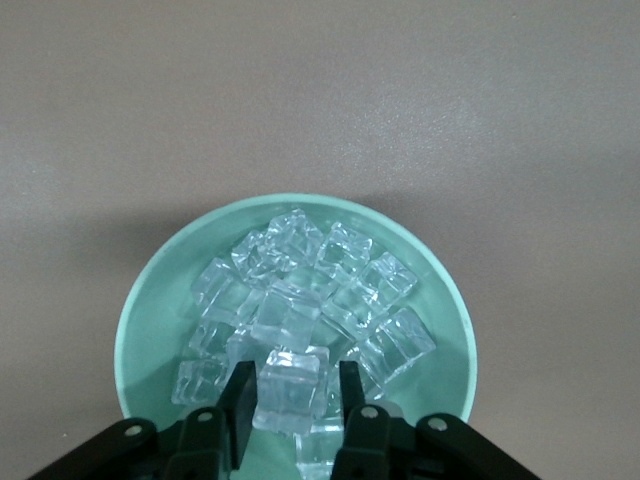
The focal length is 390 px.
Would you mind estimating how wide the ice cube at (290,375) is? Roughly 2 cm
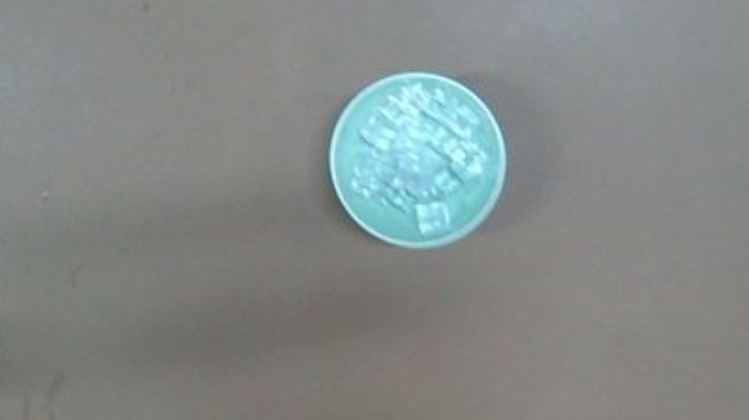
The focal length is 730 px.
Would you mind estimating how wide the green bowl is? Roughly 14 cm
